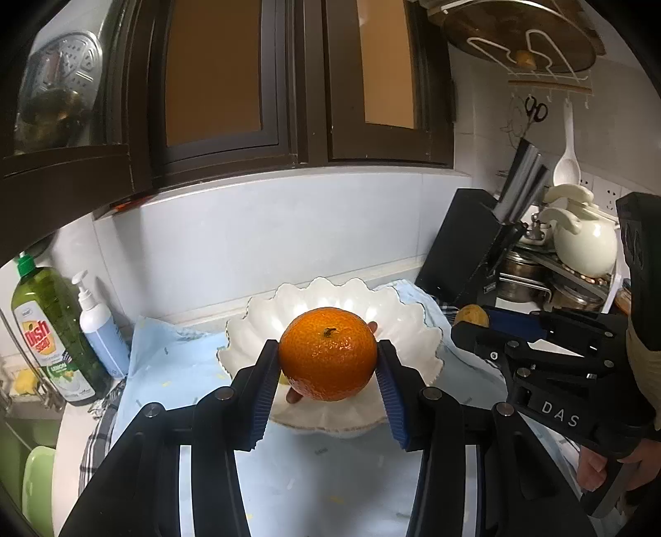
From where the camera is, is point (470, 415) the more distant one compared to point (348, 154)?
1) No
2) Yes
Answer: 1
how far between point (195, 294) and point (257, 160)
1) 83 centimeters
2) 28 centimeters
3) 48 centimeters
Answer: 2
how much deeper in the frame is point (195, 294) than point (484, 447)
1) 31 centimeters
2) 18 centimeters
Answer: 1
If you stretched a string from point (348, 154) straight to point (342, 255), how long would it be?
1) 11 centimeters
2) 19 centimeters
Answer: 2
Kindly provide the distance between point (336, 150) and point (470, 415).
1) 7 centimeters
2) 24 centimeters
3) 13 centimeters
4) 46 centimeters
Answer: 4
